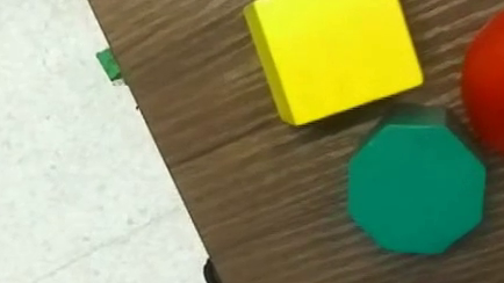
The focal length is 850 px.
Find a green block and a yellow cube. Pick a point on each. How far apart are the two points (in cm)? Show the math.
Green block: pixel (415, 178), depth ≈ 24.2 cm
Yellow cube: pixel (328, 27), depth ≈ 25.0 cm
Difference across the image ≈ 5.1 cm
Depth difference = 25.0 − 24.2 = 0.8 cm
Distance = √(difference across the image² + depth difference²) = √(5.1² + 0.8²) = 5.2 cm
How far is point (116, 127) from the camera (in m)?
1.058
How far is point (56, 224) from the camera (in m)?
1.120
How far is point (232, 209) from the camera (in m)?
0.304
